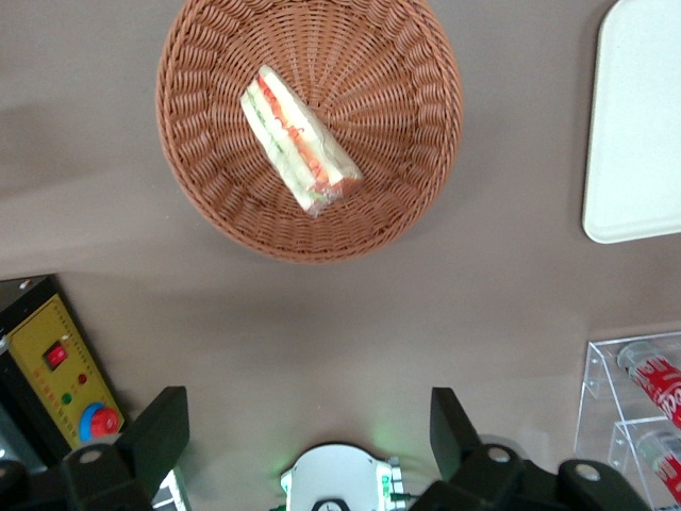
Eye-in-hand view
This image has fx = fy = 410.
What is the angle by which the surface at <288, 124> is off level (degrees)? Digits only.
42
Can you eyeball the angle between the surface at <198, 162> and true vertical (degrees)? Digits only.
32
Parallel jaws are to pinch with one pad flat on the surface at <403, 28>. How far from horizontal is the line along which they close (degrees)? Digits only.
25
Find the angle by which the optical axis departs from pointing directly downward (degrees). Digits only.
26
